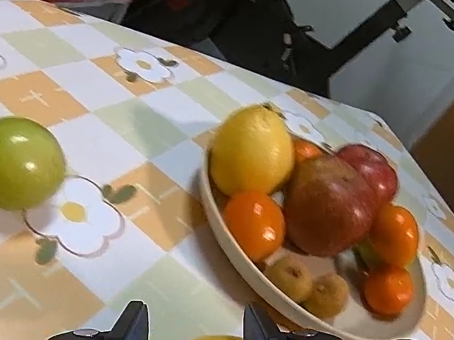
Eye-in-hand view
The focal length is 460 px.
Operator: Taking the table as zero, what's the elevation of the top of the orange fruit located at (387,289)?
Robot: approximately 3.5 cm
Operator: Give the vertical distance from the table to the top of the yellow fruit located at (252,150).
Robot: approximately 6.2 cm
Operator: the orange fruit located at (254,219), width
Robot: approximately 3.3 cm
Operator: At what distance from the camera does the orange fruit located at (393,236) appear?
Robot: approximately 28.0 cm
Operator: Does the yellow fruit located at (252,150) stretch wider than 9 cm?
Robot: no
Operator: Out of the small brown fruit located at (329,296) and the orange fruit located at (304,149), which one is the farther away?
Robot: the orange fruit
